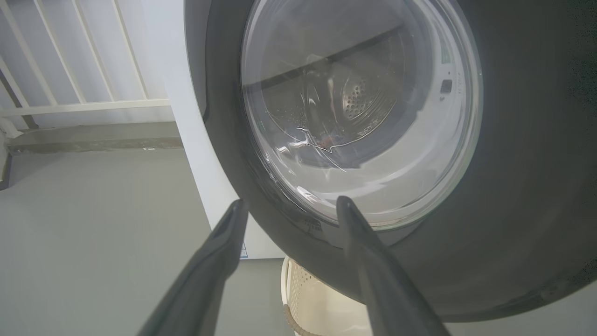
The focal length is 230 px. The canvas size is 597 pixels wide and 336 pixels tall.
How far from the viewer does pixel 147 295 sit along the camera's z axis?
58.0 cm

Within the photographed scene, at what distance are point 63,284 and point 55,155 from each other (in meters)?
1.049

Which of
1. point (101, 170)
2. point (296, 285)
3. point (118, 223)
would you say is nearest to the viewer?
point (296, 285)

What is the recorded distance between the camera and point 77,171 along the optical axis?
3.596ft

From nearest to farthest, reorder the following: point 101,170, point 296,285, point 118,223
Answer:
point 296,285
point 118,223
point 101,170

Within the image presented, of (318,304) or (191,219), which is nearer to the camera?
(318,304)

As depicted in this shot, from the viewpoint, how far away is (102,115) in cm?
114.5

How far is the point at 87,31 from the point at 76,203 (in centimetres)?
70.8

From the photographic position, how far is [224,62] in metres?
0.343

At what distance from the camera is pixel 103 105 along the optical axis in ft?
3.571

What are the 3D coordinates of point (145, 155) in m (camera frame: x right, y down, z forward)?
(-0.813, -0.130, 1.209)

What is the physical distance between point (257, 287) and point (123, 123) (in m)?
1.149

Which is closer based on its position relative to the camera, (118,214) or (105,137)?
(118,214)

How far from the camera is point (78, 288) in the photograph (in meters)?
0.595

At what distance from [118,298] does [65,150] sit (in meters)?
1.149

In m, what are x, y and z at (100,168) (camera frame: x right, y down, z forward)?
(-0.973, -0.056, 1.105)

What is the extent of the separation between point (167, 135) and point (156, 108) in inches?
6.17

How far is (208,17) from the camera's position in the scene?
29.8cm

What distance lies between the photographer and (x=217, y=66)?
344mm

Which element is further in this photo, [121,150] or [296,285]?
[121,150]

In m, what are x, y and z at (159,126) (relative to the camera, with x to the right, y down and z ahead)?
(-0.727, -0.279, 1.192)

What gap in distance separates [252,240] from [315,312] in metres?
0.233

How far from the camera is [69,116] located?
113.4cm
